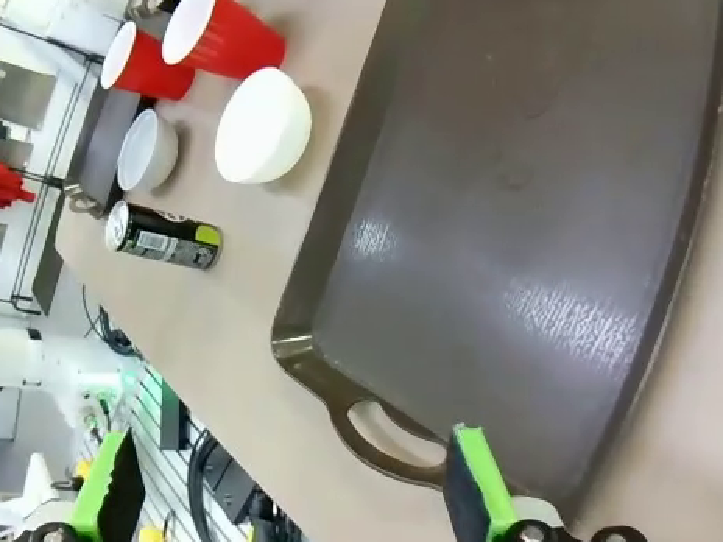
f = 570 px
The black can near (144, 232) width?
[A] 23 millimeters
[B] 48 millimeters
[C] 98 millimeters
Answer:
B
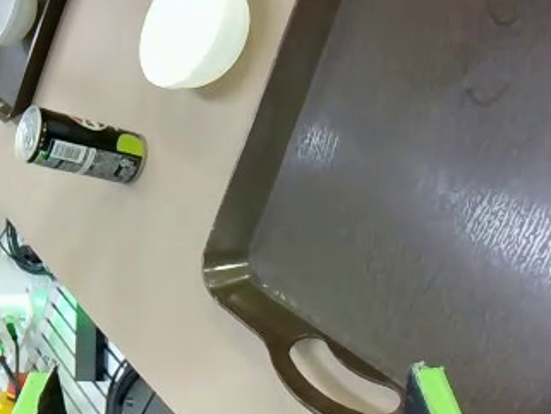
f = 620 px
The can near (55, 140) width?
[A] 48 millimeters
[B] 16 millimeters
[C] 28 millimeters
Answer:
A
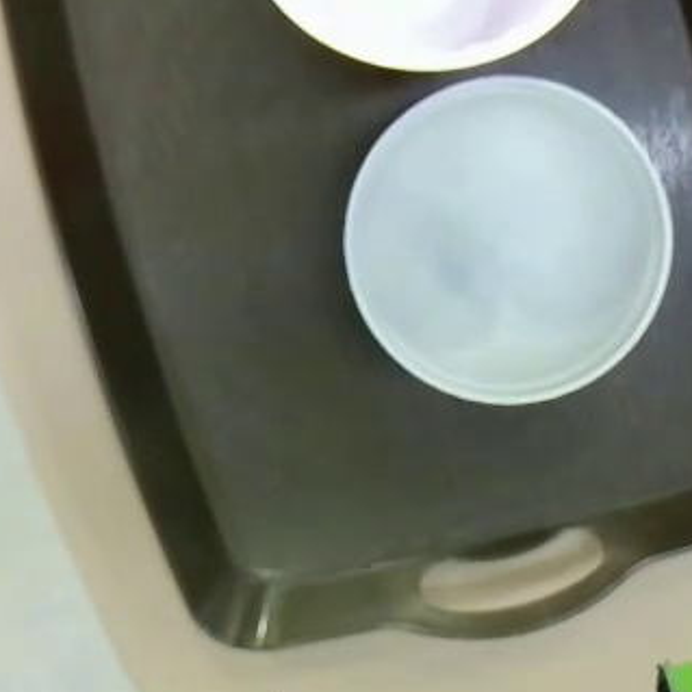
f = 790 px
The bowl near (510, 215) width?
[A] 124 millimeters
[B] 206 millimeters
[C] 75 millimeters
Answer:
A
